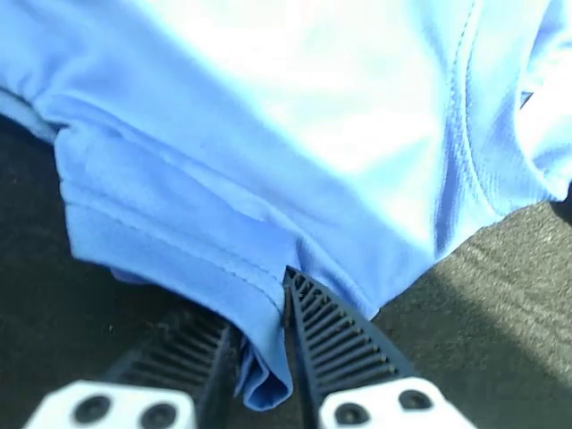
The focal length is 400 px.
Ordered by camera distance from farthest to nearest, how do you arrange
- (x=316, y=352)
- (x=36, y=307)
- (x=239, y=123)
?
(x=36, y=307) > (x=239, y=123) > (x=316, y=352)

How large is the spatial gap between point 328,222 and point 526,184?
3.00 inches

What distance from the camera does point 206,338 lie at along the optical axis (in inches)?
3.72

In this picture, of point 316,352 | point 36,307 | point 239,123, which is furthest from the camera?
point 36,307

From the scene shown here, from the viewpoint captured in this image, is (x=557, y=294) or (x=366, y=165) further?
(x=557, y=294)

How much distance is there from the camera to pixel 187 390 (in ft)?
0.264

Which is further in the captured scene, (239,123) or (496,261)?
(496,261)

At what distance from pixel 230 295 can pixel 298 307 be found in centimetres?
1.9

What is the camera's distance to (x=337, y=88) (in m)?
0.141

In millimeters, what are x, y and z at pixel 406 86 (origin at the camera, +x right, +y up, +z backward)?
(40, 46, -146)

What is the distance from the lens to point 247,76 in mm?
133

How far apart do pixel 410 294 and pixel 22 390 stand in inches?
7.10

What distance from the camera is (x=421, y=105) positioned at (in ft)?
0.484

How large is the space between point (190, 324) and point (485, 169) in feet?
0.392

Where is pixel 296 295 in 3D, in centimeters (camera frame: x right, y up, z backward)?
(0.0, -2.2, -11.2)

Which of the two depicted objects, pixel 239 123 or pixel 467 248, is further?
pixel 467 248

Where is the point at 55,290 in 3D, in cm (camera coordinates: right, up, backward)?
(-10.0, -3.1, -16.8)

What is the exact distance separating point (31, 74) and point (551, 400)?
0.267 m

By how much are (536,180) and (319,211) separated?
0.082m

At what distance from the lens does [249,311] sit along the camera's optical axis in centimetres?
10.8

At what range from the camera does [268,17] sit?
13.4cm

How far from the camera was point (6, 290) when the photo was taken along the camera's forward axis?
0.166 meters

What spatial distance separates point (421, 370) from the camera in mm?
193
